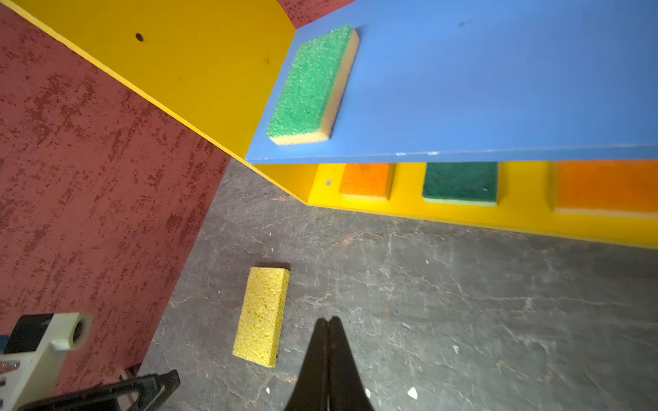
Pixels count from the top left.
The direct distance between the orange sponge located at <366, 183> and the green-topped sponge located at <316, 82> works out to 13.7 cm.
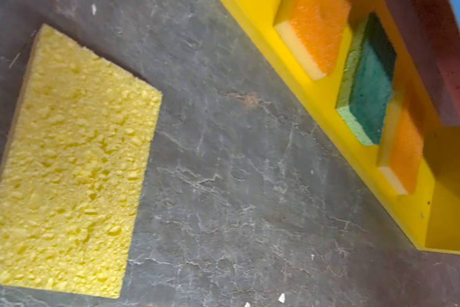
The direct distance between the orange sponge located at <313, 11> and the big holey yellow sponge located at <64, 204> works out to 25.5 cm.
